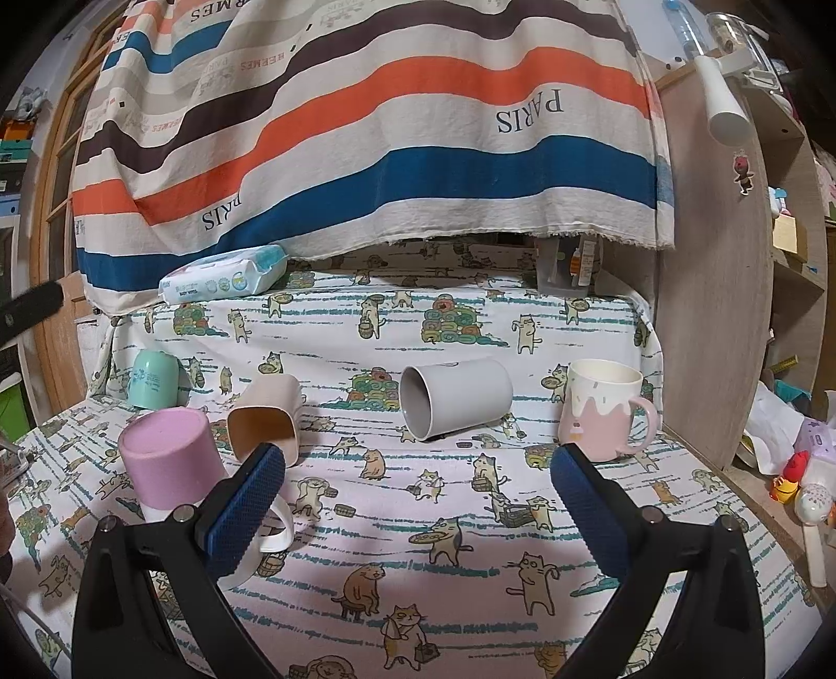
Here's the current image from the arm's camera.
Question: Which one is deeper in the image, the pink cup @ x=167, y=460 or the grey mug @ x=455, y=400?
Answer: the grey mug

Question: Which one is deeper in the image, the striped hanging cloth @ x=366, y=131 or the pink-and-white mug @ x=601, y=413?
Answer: the striped hanging cloth

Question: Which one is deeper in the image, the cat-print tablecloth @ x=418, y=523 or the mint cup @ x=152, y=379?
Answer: the mint cup

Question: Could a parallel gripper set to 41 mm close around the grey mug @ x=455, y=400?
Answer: no

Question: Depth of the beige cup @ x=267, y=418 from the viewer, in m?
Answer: ~0.322 m

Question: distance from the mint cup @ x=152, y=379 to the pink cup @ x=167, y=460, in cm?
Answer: ~37.0 cm

